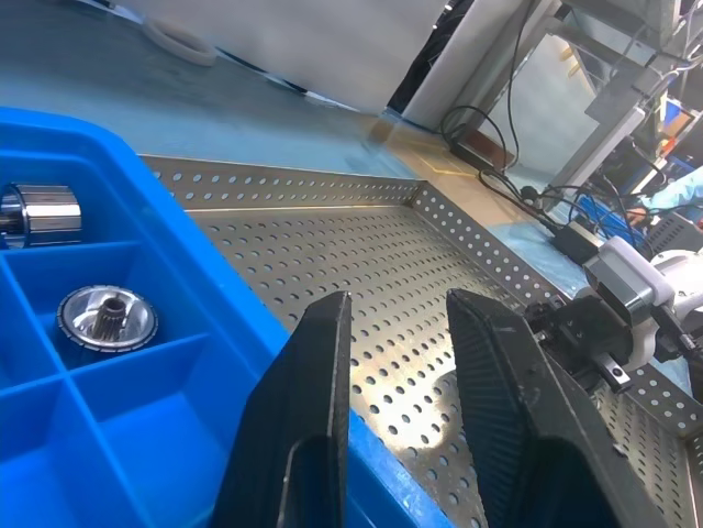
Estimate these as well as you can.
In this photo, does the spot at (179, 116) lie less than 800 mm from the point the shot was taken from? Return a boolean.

True

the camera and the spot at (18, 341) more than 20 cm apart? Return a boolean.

False

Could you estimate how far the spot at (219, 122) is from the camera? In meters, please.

Approx. 0.430 m

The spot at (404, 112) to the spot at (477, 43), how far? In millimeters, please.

Approx. 223 mm

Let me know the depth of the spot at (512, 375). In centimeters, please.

Approx. 6.6 cm

